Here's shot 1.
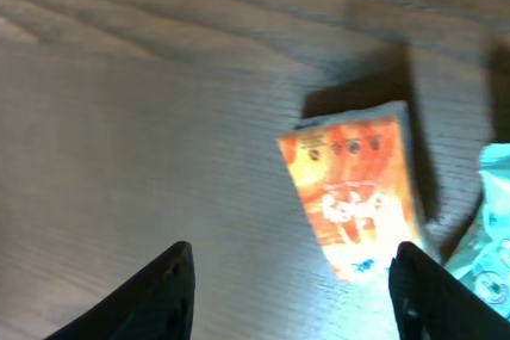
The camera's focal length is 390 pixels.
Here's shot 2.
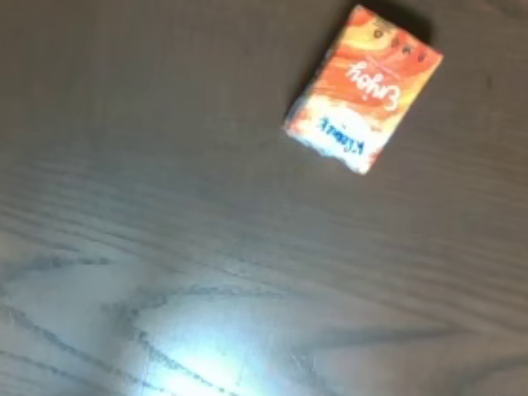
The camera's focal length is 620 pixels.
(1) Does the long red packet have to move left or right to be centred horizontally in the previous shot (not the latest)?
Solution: left
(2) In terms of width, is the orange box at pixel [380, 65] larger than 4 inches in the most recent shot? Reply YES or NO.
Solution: NO
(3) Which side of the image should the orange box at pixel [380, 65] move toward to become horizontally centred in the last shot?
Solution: left
